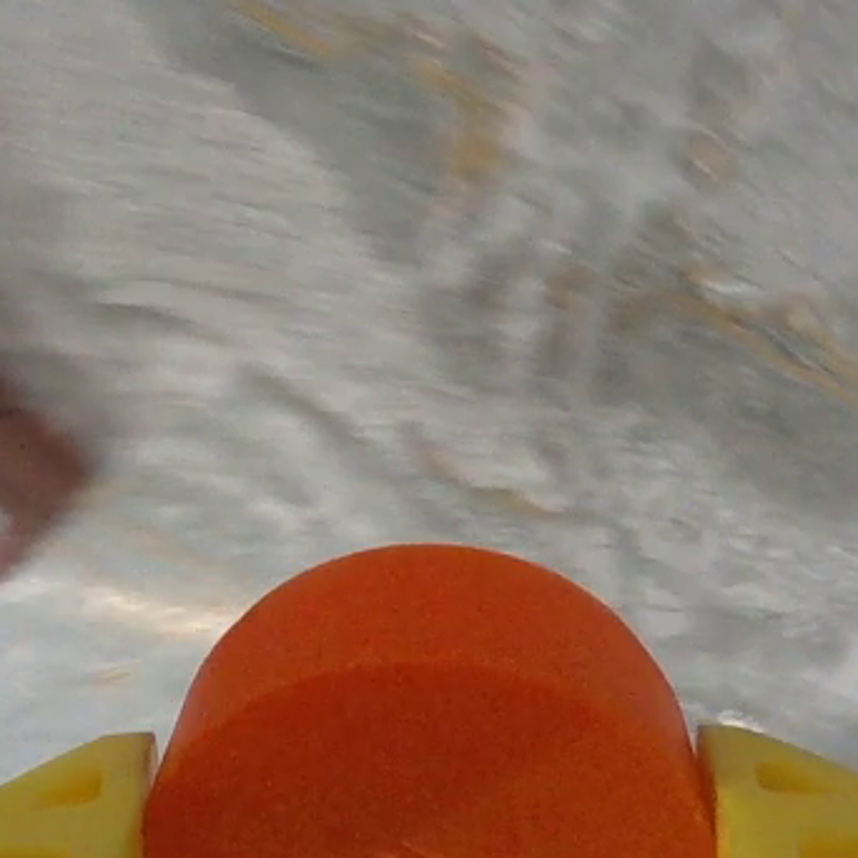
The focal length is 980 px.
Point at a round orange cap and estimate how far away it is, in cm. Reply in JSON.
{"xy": [425, 809], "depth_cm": 7.4}
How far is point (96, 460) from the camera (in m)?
0.246
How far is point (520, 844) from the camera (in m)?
0.075
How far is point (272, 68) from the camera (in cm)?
21.4
